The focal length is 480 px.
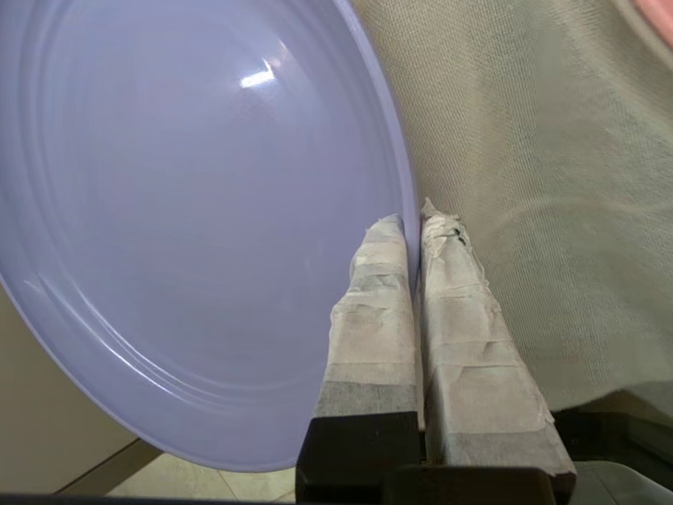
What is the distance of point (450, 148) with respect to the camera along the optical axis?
144 millimetres

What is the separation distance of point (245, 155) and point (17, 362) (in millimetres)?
180

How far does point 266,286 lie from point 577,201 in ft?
0.375

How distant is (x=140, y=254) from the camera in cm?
21.1

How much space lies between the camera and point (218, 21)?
160 millimetres

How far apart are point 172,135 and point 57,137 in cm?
5.8

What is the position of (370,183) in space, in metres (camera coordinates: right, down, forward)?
(0.011, -0.022, 0.152)

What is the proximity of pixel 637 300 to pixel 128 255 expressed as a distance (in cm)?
19.7

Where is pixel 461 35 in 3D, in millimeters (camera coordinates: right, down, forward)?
(35, -60, 130)

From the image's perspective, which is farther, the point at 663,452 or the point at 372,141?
the point at 663,452

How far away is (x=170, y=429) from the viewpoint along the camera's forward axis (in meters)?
0.205

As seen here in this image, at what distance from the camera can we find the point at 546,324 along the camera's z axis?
16.2 centimetres

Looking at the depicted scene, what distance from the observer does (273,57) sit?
156 millimetres

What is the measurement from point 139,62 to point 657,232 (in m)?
0.181

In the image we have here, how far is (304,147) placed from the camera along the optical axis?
0.161 meters

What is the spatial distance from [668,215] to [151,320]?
19.9cm

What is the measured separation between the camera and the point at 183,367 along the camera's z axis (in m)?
0.214

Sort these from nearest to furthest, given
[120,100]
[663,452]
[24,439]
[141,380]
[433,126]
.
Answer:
[433,126]
[120,100]
[141,380]
[24,439]
[663,452]

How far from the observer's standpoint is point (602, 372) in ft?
0.531

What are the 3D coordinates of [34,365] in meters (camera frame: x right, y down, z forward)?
(-0.157, 0.059, 0.263)

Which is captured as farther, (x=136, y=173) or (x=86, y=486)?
(x=86, y=486)

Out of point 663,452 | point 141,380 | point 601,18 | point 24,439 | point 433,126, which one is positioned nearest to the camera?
point 601,18
